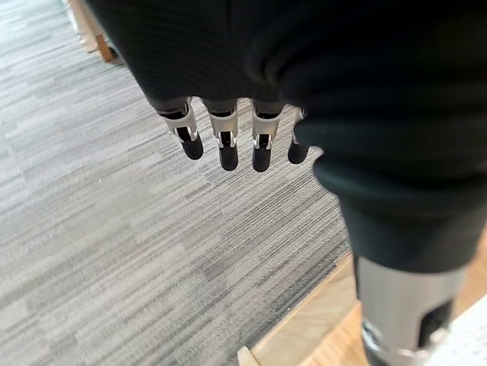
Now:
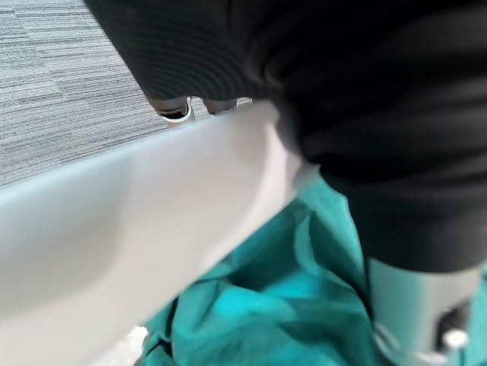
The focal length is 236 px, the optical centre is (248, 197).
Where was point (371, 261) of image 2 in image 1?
on the gripper
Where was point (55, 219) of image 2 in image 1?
out of view
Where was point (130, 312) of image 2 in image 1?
out of view
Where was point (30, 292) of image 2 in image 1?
out of view
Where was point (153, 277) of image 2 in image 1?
out of view
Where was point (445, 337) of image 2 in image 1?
on the gripper
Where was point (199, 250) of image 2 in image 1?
out of view
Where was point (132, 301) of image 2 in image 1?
out of view
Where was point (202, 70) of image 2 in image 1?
on the gripper
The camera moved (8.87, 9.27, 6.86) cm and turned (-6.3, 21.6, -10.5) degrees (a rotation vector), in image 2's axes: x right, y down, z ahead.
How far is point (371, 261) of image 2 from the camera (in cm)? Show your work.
Same point in image 1: it moves with the camera, so can't triangulate
Depth ≈ 6.5 cm
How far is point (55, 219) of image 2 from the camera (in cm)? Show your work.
Same point in image 1: out of view, so can't triangulate
Depth ≈ 4.6 cm
